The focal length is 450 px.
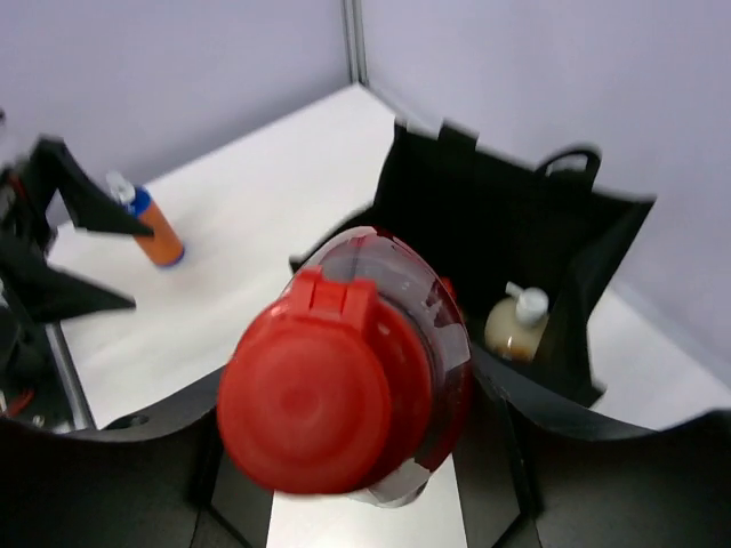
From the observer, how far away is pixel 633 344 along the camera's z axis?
24.87 inches

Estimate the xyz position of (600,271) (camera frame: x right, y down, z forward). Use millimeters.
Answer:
(189, -6, 365)

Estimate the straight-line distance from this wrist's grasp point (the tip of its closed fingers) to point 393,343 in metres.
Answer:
0.071

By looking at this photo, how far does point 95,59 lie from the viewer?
0.684 meters

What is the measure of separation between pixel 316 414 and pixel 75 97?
33.26 inches

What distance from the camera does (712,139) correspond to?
0.448 metres

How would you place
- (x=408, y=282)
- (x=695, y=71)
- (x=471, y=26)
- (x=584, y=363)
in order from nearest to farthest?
1. (x=408, y=282)
2. (x=584, y=363)
3. (x=695, y=71)
4. (x=471, y=26)

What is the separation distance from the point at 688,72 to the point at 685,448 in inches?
21.11

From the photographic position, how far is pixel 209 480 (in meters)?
0.072

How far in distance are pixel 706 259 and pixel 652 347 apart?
0.161 m

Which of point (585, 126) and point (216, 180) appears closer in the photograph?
point (585, 126)

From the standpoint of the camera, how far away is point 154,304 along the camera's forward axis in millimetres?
705

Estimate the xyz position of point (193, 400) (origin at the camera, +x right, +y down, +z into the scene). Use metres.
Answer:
(-0.034, 0.023, 0.085)

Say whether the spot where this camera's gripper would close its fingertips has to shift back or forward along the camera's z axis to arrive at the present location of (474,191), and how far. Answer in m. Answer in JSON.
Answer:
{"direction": "forward", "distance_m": 0.300}

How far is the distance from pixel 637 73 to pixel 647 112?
4.3 centimetres

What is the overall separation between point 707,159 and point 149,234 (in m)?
0.591

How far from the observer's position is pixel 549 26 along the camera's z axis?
53.4 centimetres

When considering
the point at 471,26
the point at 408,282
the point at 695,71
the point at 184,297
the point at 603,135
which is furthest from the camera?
the point at 184,297

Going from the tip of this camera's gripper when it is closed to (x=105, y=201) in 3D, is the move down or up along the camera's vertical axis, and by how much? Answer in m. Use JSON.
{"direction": "up", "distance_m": 0.095}

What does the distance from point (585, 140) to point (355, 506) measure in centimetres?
54.2

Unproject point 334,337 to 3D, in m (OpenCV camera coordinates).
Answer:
(-0.006, 0.009, 0.069)

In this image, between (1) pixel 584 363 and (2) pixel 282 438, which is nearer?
(2) pixel 282 438

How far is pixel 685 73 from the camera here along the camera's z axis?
437mm

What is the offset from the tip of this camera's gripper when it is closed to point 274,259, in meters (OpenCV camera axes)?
(-0.156, -0.051, 0.593)

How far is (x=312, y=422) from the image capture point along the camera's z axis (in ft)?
0.218

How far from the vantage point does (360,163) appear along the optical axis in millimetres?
859
